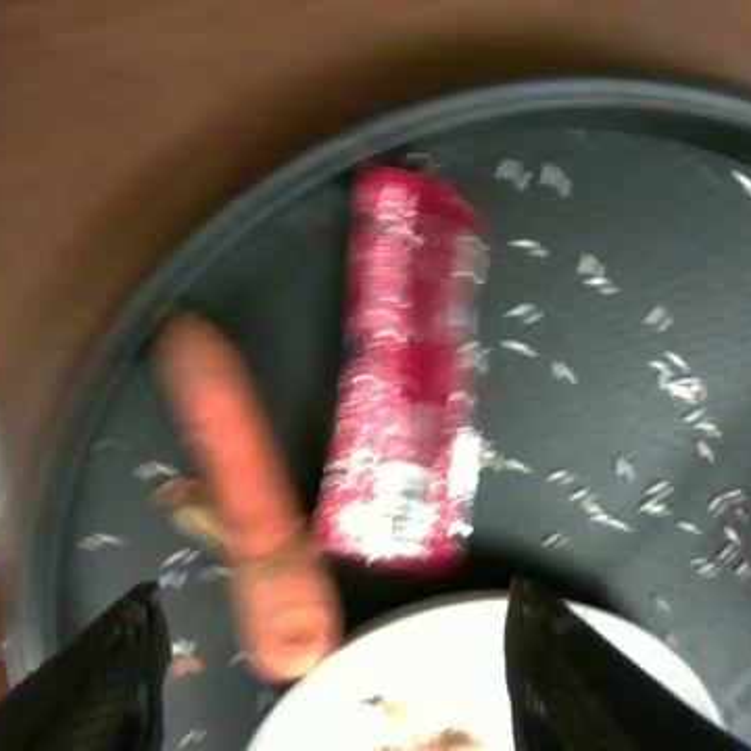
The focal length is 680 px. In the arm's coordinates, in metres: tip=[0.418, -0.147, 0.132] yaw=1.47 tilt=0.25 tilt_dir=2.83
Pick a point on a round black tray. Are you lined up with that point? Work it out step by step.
Round black tray: at (716, 272)
Going straight down, the gripper lands at: (317, 391)
Offset right in the image ~ 0.134 m
Offset up in the image ~ 0.041 m
Image right, in the arm's axes = (cos(yaw), sin(yaw)) = (cos(1.47), sin(1.47)) = (0.101, 0.995)
Image up, in the arm's axes = (-sin(yaw), cos(yaw)) = (-0.995, 0.101)
Move = offset right * image right + offset up * image up = 0.134 * (0.101, 0.995) + 0.041 * (-0.995, 0.101) = (-0.027, 0.137) m
Goal = tip + move = (0.418, -0.147) + (-0.027, 0.137) = (0.391, -0.010) m
Distance to move = sqrt((-0.027)**2 + 0.137**2) = 0.140 m
Lined up (within 0.02 m)? 0.140 >= 0.02, so no
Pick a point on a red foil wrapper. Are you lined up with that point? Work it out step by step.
Red foil wrapper: at (401, 366)
Going straight down, the gripper lands at: (317, 391)
Offset right in the image ~ 0.026 m
Offset up in the image ~ 0.012 m
Image right, in the arm's axes = (cos(yaw), sin(yaw)) = (cos(1.47), sin(1.47)) = (0.101, 0.995)
Image up, in the arm's axes = (-sin(yaw), cos(yaw)) = (-0.995, 0.101)
Move = offset right * image right + offset up * image up = 0.026 * (0.101, 0.995) + 0.012 * (-0.995, 0.101) = (-0.009, 0.027) m
Goal = tip + move = (0.418, -0.147) + (-0.009, 0.027) = (0.409, -0.120) m
Distance to move = sqrt((-0.009)**2 + 0.027**2) = 0.028 m
Lined up (within 0.02 m)? 0.028 >= 0.02, so no
